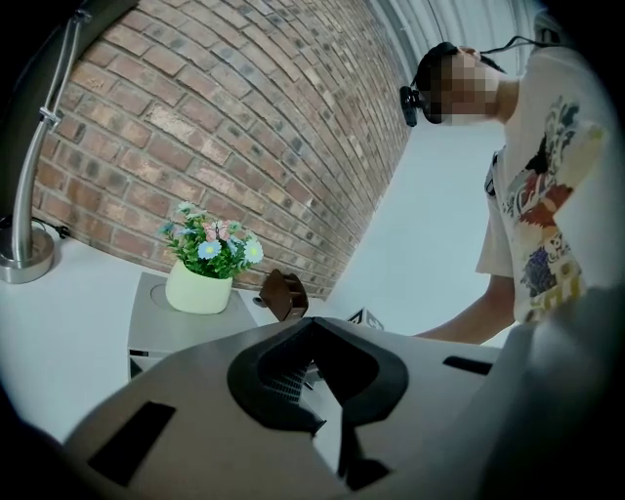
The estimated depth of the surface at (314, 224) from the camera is 612 millimeters.
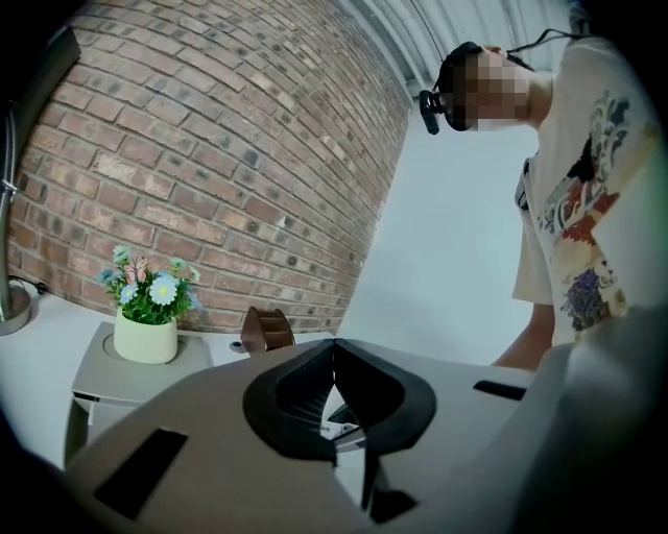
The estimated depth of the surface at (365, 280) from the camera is 841 millimeters.
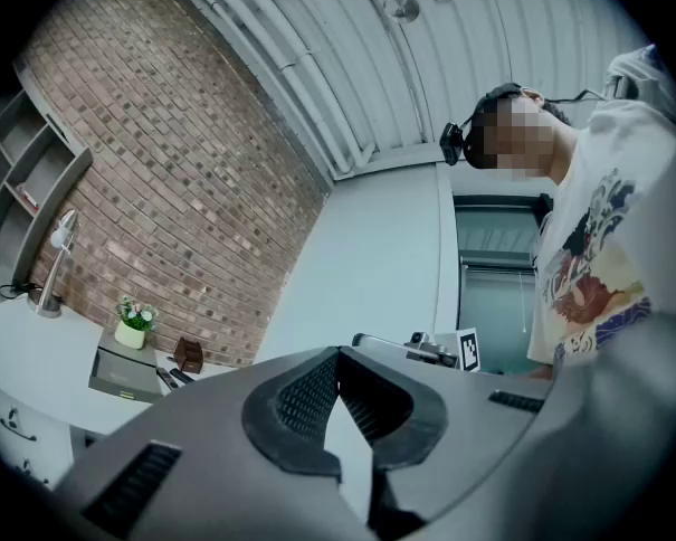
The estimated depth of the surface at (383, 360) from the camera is 84 millimeters.
